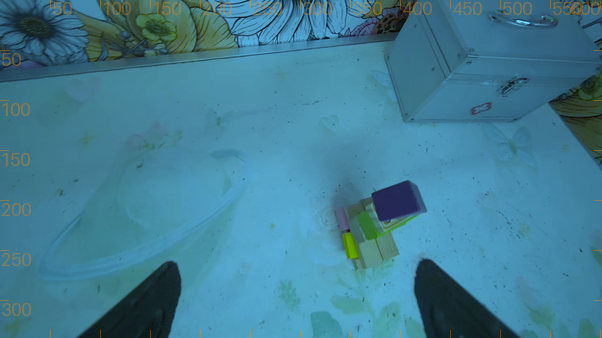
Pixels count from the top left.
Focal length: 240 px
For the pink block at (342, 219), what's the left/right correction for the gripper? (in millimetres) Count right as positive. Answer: 63
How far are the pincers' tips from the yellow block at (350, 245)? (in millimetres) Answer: 256
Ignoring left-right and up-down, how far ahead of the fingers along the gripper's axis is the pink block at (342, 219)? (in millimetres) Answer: 194
